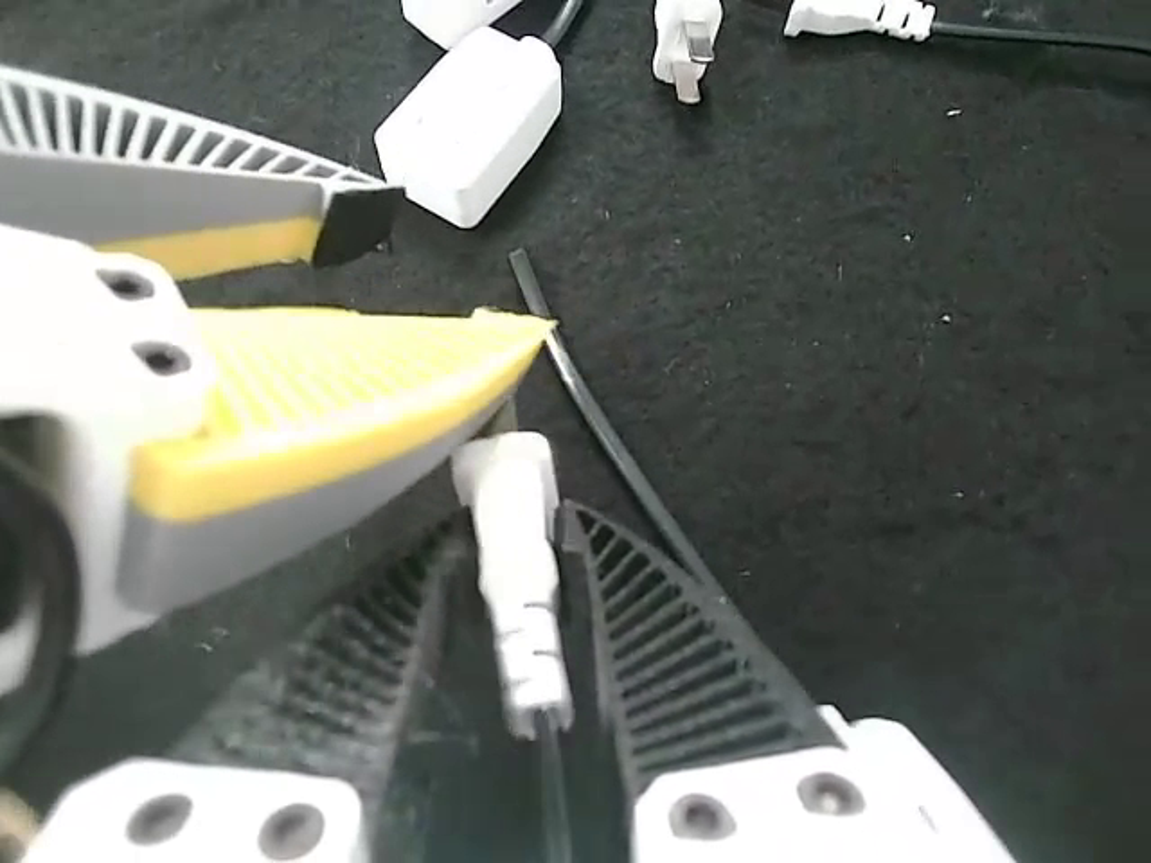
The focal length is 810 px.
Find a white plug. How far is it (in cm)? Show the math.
Position in the image: (508, 486)
Edges: (496, 436), (560, 726)
Span in pixels = √((560 − 496)² + (726 − 436)²) = 297 px
Real span ≈ 4.3 cm
Depth = focal length × real span / span in pixels = 810 × 4.3 / 297 = 11.7 cm
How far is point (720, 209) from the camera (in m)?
0.221
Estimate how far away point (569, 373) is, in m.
0.205
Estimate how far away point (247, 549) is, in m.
0.081
